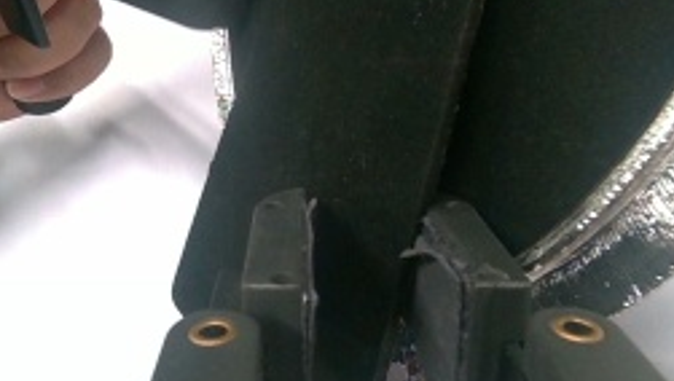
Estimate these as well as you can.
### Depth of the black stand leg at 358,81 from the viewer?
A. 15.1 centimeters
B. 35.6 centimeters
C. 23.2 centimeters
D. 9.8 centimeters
D. 9.8 centimeters

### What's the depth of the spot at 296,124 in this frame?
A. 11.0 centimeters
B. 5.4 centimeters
A. 11.0 centimeters

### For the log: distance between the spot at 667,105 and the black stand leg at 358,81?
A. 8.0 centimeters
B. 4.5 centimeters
B. 4.5 centimeters

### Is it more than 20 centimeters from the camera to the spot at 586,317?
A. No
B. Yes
A. No

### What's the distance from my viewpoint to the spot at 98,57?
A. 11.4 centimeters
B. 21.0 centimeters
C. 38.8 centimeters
B. 21.0 centimeters

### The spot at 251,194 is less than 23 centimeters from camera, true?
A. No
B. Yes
B. Yes

